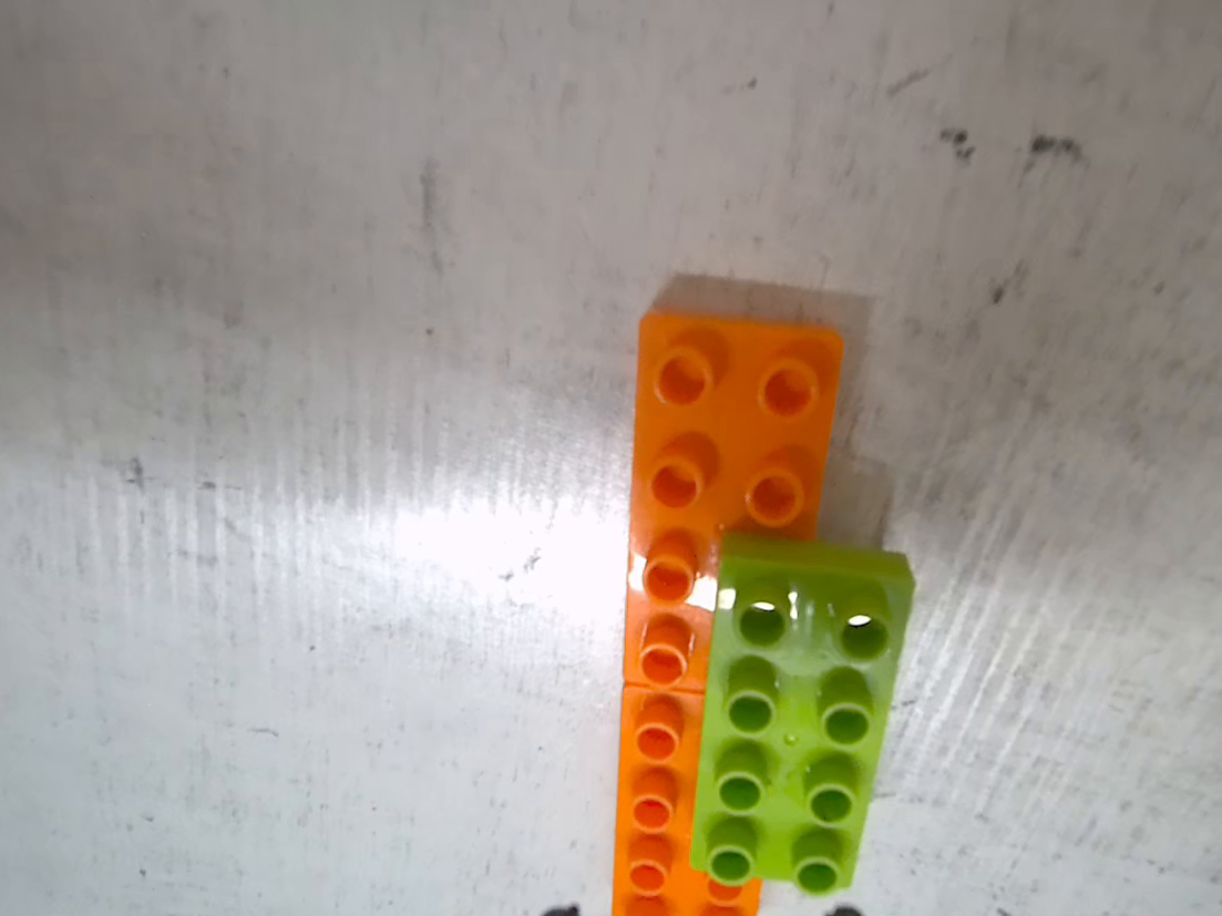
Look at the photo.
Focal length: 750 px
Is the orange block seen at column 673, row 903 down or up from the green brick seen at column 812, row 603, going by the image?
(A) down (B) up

(A)

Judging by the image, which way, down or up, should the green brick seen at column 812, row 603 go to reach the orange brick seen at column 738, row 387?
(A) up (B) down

(A)

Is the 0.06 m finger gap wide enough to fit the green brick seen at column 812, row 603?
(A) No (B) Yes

(B)

